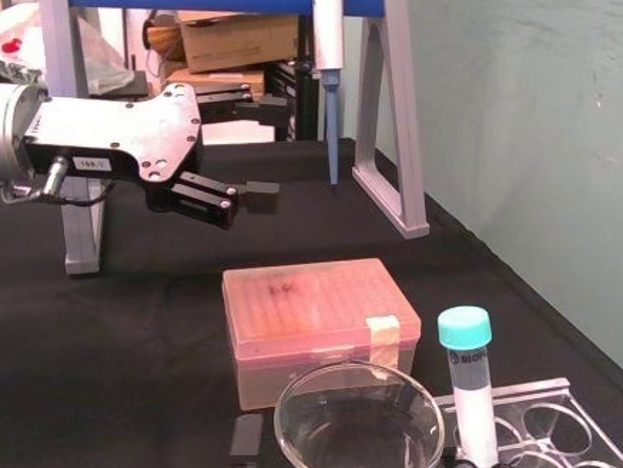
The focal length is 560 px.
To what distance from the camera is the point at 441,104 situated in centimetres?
112.8

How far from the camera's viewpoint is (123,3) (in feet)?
1.436

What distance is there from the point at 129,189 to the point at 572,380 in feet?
1.556

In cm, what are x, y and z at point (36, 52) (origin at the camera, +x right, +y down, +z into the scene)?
(-58.6, -38.8, 119.8)

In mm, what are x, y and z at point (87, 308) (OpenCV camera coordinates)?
(-172, 57, 431)

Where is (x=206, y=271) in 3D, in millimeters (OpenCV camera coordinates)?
(-90, 32, 483)

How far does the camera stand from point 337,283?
1.266 feet

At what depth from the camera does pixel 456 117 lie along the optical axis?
1.080 m

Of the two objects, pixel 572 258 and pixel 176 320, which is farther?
pixel 572 258

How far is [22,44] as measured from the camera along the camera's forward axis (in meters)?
1.193

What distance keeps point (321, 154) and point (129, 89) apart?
71.9 cm

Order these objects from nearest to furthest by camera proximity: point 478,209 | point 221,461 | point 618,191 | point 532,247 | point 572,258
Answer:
1. point 221,461
2. point 618,191
3. point 572,258
4. point 532,247
5. point 478,209

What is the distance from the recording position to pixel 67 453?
1.027 ft

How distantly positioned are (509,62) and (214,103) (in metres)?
0.699

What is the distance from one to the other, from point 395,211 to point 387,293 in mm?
213

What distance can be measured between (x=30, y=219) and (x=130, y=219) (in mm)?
96

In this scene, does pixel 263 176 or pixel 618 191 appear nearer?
pixel 263 176

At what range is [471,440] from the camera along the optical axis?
24.2 cm

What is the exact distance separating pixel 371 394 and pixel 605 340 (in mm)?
743

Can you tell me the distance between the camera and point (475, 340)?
22.9 centimetres

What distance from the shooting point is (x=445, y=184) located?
1.149 meters

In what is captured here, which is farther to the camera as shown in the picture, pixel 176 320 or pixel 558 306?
pixel 558 306

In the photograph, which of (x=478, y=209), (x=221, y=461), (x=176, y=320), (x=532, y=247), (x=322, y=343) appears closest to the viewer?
(x=221, y=461)
